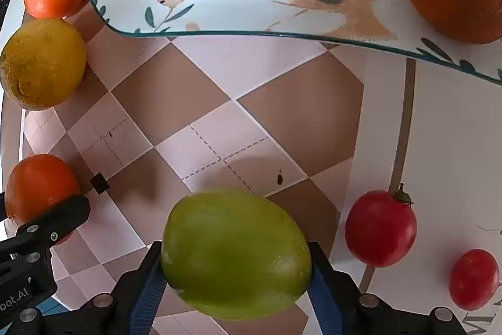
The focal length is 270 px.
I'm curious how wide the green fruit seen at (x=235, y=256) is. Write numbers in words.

six centimetres

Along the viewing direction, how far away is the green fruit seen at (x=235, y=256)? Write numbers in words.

nine centimetres

